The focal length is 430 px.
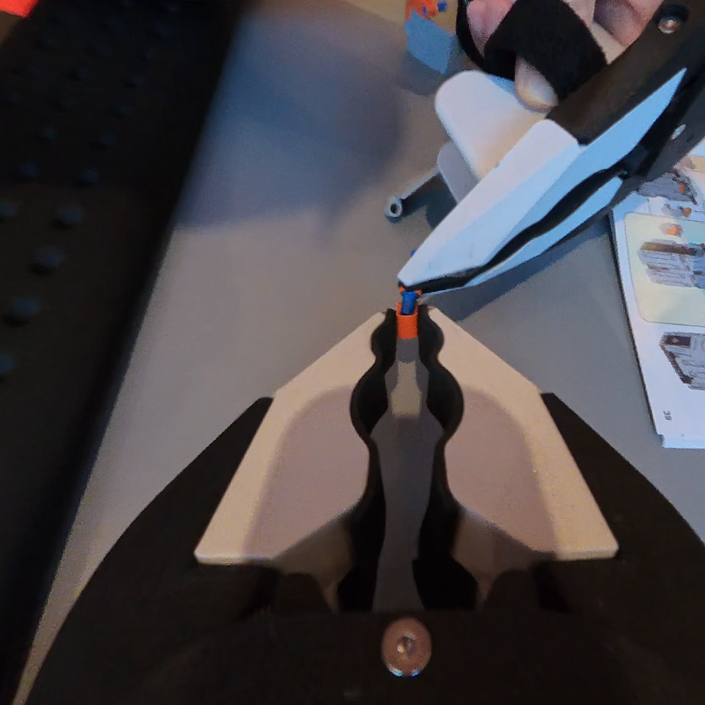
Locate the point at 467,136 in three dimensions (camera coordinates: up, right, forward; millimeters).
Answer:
(71, 40, 135)

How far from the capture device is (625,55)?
0.105m

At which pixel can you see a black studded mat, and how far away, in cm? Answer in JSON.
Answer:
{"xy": [43, 227], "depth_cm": 18.3}

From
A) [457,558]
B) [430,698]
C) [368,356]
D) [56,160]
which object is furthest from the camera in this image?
[56,160]

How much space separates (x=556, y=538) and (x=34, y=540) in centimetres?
15.2

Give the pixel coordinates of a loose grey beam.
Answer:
(409,200)

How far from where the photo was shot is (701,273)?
0.647ft

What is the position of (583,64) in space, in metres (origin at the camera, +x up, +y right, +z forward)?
(0.087, 0.071, 0.118)

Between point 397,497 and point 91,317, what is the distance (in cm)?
13.0

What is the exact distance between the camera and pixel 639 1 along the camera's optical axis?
135 mm

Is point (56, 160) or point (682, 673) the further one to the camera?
point (56, 160)

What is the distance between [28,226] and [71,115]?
0.064m

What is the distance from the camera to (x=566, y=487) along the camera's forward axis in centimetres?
6.9

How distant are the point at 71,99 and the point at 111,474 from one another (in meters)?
0.172

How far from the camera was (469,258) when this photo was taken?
0.427ft

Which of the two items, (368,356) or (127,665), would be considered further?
(368,356)

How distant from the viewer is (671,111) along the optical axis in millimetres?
129

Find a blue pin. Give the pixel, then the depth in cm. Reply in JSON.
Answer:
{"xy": [407, 300], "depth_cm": 14.0}

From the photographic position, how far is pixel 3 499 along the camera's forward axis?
0.467 ft

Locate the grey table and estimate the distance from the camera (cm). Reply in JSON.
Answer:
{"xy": [290, 200], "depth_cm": 22.0}

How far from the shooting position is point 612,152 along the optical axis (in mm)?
123

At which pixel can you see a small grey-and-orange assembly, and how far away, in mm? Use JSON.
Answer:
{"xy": [425, 29], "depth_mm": 258}
